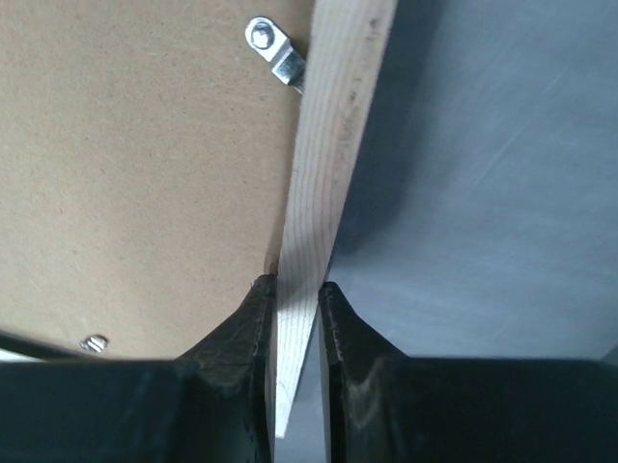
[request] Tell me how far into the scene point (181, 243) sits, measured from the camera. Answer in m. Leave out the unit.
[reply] 0.156
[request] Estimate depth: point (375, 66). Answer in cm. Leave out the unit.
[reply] 9.7
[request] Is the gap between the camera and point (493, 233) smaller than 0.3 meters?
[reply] yes
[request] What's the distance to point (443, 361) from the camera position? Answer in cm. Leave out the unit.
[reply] 3.5
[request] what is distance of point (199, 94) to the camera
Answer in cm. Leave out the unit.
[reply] 11.5
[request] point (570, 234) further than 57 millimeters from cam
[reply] yes
